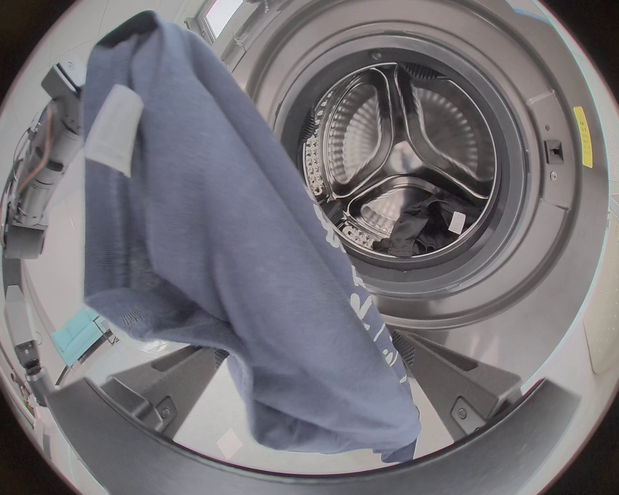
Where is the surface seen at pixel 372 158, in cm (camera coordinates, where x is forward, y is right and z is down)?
(39.9, 16.4, -23.5)

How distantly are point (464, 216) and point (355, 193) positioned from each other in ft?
1.113

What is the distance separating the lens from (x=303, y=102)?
176 mm

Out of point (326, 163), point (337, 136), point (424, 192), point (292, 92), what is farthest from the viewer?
point (326, 163)

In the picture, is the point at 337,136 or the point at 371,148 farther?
the point at 337,136

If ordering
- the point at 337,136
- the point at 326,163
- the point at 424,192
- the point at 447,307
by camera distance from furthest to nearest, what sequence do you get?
the point at 326,163
the point at 337,136
the point at 424,192
the point at 447,307

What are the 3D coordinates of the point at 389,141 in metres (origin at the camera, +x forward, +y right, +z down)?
(0.343, 0.190, -0.253)

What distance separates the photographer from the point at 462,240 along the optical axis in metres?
0.190

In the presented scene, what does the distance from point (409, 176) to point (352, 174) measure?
169 mm

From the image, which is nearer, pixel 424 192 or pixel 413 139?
pixel 413 139

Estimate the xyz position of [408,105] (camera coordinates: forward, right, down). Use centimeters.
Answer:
(27.9, 22.4, -32.4)

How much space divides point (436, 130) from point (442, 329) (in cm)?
40.3

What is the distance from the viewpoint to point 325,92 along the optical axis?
0.614 ft

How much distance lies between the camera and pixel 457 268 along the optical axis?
0.156 metres

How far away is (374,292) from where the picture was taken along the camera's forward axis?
25.4 cm

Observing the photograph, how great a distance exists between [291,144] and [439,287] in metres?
0.287

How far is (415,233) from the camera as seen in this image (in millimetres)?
254

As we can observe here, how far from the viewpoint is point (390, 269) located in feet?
0.884

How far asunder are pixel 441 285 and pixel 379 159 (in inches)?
13.57

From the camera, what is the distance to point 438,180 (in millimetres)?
326

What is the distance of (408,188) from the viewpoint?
1.265ft

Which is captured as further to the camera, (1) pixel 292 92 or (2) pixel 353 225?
(2) pixel 353 225

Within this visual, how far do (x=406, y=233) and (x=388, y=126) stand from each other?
0.899 ft
